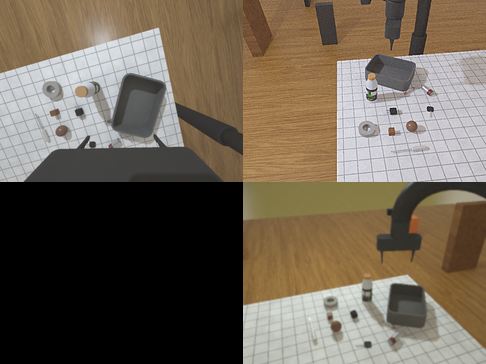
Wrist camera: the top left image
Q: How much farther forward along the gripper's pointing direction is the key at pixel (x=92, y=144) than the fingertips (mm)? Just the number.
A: 224
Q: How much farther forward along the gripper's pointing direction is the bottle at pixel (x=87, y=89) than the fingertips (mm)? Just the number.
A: 103
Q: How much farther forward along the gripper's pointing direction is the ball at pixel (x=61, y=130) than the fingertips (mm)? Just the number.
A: 189
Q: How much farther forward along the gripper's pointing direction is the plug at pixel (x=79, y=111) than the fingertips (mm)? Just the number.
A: 204
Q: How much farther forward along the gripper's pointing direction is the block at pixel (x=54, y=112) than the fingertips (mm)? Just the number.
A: 205
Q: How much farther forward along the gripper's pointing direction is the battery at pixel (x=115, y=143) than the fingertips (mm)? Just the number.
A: 204
